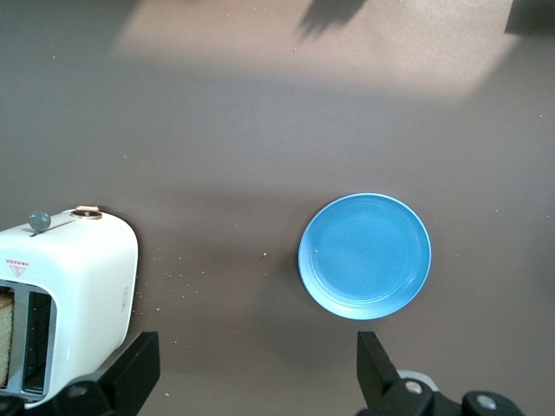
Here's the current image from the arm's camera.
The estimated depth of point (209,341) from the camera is 56 cm.
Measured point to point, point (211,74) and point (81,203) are 28 cm apart.
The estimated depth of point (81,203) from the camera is 52 cm.
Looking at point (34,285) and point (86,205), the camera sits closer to point (34,285).
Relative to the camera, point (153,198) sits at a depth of 52 cm.
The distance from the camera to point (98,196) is 52 cm.
